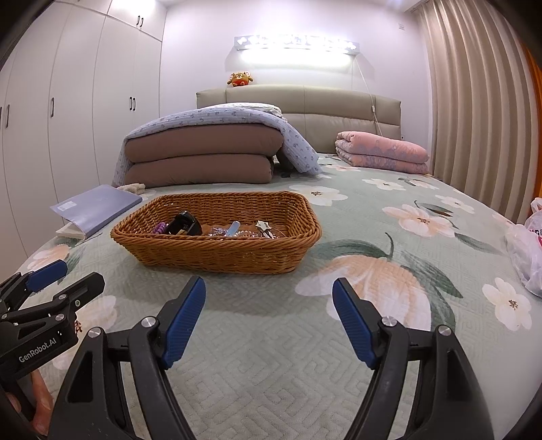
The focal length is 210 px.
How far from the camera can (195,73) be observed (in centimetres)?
158.9

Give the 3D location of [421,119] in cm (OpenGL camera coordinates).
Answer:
(162.6, 113.4, -158.2)

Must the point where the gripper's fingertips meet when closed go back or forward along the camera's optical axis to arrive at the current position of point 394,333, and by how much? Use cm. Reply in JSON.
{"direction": "back", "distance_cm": 6.8}

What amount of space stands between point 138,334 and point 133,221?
289 millimetres

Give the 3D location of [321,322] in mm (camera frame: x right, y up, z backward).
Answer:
(53, -99, -193)

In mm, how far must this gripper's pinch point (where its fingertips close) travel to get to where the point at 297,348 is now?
88

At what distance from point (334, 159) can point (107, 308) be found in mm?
1523

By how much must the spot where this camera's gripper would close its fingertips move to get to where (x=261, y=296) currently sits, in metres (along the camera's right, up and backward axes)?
(-0.011, -0.046, -0.102)

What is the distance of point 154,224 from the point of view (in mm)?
341

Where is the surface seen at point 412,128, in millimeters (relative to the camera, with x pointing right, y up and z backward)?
(1494, 1022, -1644)

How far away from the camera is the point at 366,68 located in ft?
4.786

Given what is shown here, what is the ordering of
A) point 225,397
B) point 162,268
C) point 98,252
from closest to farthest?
1. point 225,397
2. point 162,268
3. point 98,252

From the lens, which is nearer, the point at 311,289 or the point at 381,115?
the point at 311,289

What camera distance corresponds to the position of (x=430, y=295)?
0.667ft

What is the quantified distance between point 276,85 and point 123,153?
1.409m

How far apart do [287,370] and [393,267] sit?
0.217 m

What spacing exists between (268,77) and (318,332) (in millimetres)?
2067

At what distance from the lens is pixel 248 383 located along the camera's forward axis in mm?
133

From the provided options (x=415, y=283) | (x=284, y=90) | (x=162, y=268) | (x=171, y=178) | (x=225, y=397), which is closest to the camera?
(x=225, y=397)

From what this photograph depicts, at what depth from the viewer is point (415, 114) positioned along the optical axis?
1.570m

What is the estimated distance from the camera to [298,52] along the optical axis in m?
1.470

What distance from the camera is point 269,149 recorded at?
718 millimetres

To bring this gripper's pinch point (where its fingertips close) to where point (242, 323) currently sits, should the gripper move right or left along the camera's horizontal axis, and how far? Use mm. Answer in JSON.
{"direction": "left", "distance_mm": 30}

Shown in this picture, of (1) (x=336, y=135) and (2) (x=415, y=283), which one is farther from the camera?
(1) (x=336, y=135)

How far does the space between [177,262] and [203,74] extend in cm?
211.6

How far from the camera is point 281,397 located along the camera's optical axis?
121 mm

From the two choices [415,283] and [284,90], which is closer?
[415,283]
